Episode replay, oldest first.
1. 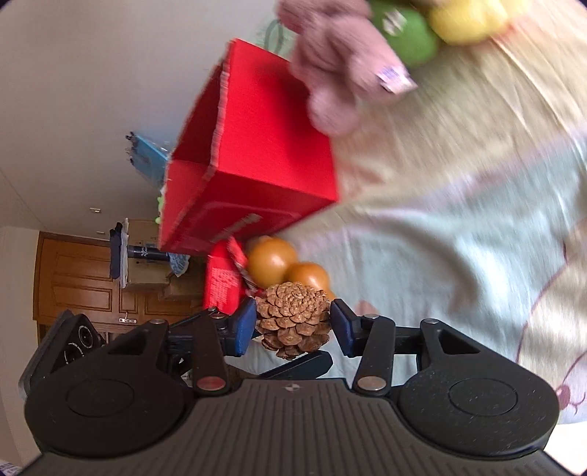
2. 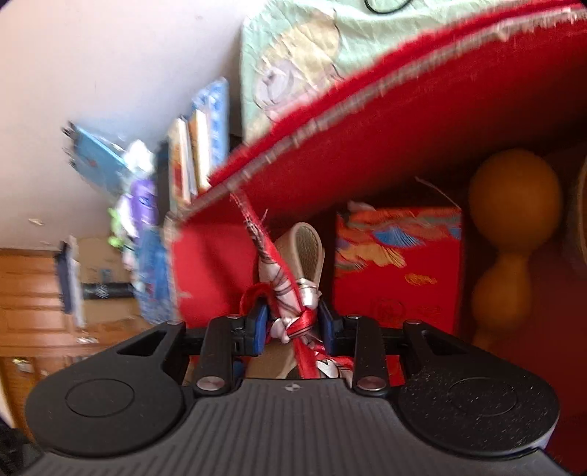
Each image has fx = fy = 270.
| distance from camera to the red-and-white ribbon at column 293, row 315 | 11.7 cm |
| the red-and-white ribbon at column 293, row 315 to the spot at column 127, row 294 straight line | 90.8 cm |
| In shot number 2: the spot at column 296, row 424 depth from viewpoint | 4.4 cm |
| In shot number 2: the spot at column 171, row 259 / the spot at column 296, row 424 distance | 14.4 cm |
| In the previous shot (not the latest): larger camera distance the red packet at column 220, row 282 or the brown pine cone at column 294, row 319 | the red packet |
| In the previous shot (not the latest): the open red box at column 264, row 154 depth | 23.1 cm |
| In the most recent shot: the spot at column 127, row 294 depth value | 80.1 cm |
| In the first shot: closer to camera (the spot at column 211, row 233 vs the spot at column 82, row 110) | the spot at column 211, row 233 |
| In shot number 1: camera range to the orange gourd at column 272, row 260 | 27.3 cm |
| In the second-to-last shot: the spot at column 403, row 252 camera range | 20.1 cm |
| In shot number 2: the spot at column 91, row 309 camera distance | 82.8 cm |
